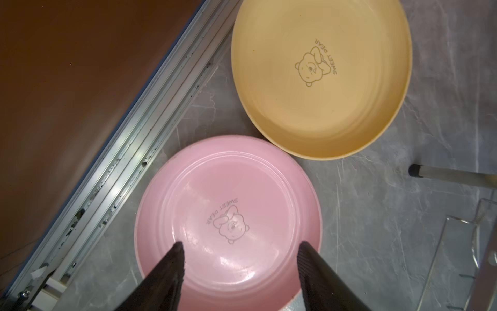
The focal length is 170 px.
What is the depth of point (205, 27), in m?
0.204
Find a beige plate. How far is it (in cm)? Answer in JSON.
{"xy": [321, 56], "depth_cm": 20.5}
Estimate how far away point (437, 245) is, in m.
0.244
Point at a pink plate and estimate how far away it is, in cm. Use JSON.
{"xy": [230, 199], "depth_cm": 21.0}
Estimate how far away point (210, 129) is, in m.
0.203
